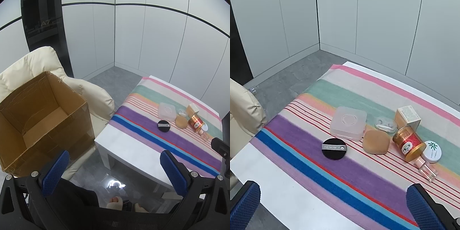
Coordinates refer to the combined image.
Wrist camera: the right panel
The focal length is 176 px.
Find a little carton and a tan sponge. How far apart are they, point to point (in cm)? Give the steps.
Little carton: pixel (408, 116), depth ≈ 38.5 cm
Tan sponge: pixel (376, 142), depth ≈ 38.8 cm
Difference across the image ≈ 9.9 cm
Depth difference = 38.8 - 38.5 = 0.3 cm
Distance = √(difference across the image² + depth difference²) = √(9.9² + 0.3²) = 9.9 cm
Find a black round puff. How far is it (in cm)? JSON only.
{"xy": [334, 148], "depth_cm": 38.2}
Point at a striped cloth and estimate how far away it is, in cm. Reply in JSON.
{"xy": [359, 178], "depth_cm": 35.4}
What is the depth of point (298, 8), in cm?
114.3
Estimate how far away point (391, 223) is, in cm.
29.2
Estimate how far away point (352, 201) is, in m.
0.324
